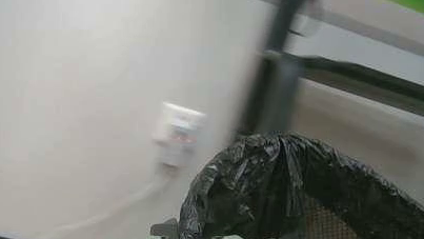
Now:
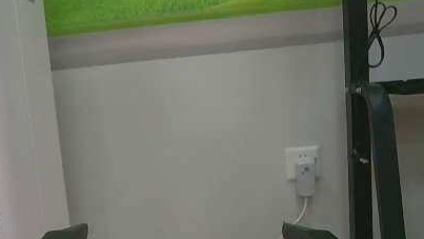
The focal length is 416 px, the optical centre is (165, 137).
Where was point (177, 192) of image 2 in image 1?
[18, 108]
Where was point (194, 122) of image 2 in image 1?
[69, 29]
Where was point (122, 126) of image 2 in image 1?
out of view
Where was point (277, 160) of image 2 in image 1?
[152, 113]
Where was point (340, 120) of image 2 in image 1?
[237, 93]
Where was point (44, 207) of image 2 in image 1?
out of view
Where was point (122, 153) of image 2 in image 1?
out of view
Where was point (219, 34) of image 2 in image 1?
out of view
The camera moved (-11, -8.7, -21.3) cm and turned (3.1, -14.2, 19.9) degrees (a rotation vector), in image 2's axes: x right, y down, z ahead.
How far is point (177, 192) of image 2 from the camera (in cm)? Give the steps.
Same point in image 1: (18, 108)
Lens distortion: small
With the camera's turn undone = (18, 108) rotated by (-3.1, 14.2, -19.9) degrees = (128, 163)
Disparity in x = 128 - 177 = -49 px
Pixels from centre = 128 - 165 = -37 px
Depth = (focal length × move right - pixels from centre × move ahead) / disparity = (416 × (-11) - (-37) × (-21.3)) / (-49) = (-4576 - 788.1) / (-49) = -5364.1 / (-49) = 109.5 cm
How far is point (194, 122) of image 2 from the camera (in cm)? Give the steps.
Same point in image 1: (69, 29)
Lens distortion: small
With the camera's turn undone = (69, 29) rotated by (-3.1, 14.2, -19.9) degrees = (147, 76)
Disparity in x = 147 - 194 = -47 px
Pixels from centre = 147 - 165 = -18 px
Depth = (focal length × move right - pixels from centre × move ahead) / disparity = (416 × (-11) - (-18) × (-21.3)) / (-47) = (-4576 - 383.4) / (-47) = -4959.4 / (-47) = 105.5 cm
